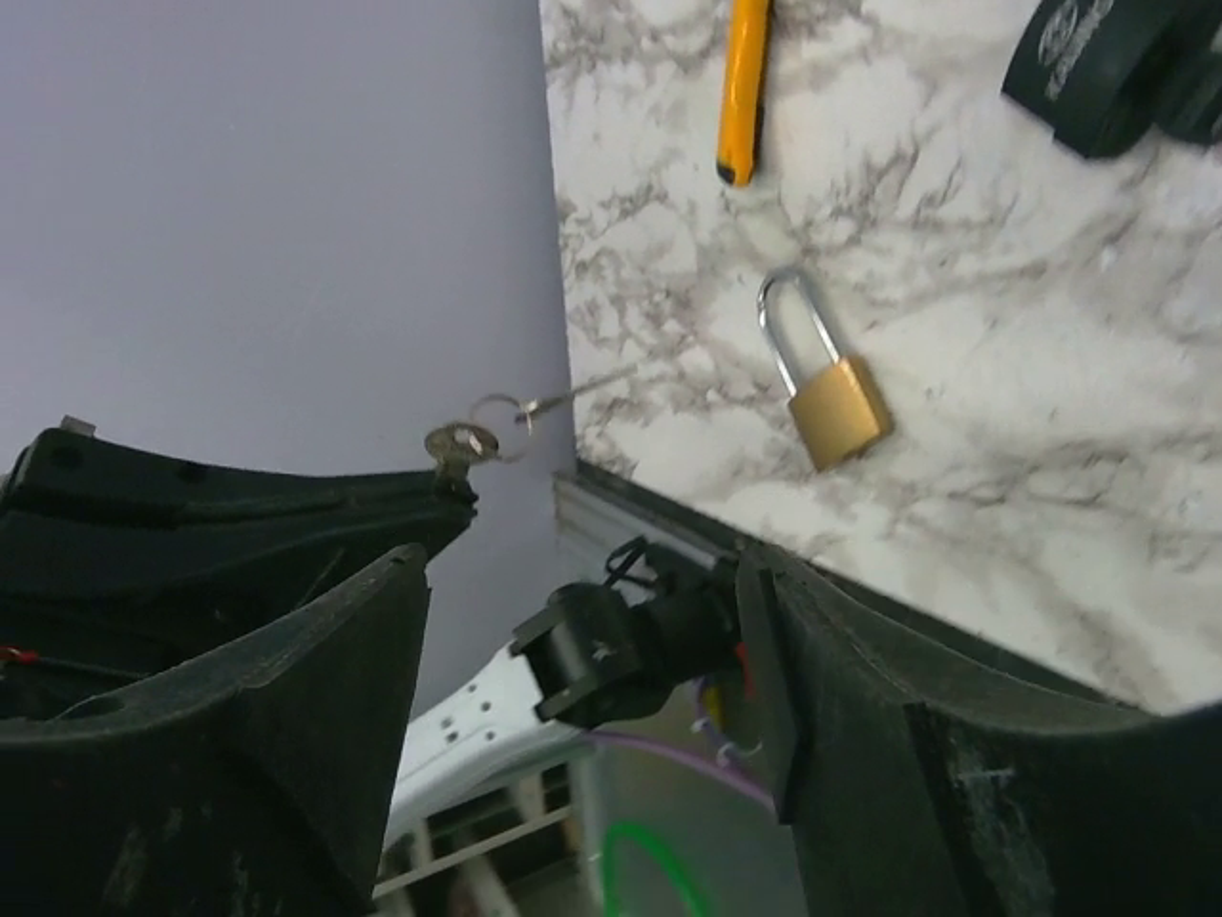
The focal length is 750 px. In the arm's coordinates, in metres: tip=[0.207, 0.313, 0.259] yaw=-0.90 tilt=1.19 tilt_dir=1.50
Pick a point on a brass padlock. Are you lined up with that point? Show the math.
Brass padlock: pixel (842, 415)
Going straight down, the gripper lands at: (1201, 448)
Error right in the image ≈ -0.157 m
Error up in the image ≈ -0.003 m
Image right, in the arm's axes = (cos(yaw), sin(yaw)) = (cos(-0.90), sin(-0.90)) = (0.622, -0.783)
Image up, in the arm's axes = (-sin(yaw), cos(yaw)) = (0.783, 0.622)
Move = error right × image right + error up × image up = -0.157 × (0.622, -0.783) + (-0.003) × (0.783, 0.622) = (-0.100, 0.121) m
Target = tip + move = (0.207, 0.313) + (-0.100, 0.121) = (0.107, 0.434) m
Length of the move = √((-0.100)² + 0.121²) = 0.157 m
Lined up (within 0.02 m)? 0.157 ≥ 0.02, so no
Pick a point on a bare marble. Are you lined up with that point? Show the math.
Bare marble: pixel (1024, 291)
Going straight down, the gripper lands at: (1201, 448)
Error right in the image ≈ -0.068 m
Error up in the image ≈ 0.057 m
Image right, in the arm's axes = (cos(yaw), sin(yaw)) = (cos(-0.90), sin(-0.90)) = (0.622, -0.783)
Image up, in the arm's axes = (-sin(yaw), cos(yaw)) = (0.783, 0.622)
Move = error right × image right + error up × image up = -0.068 × (0.622, -0.783) + 0.057 × (0.783, 0.622) = (0.002, 0.089) m
Target = tip + move = (0.207, 0.313) + (0.002, 0.089) = (0.209, 0.402) m
Length of the move = √(0.002² + 0.089²) = 0.089 m
Lined up (within 0.02 m)? 0.089 ≥ 0.02, so no
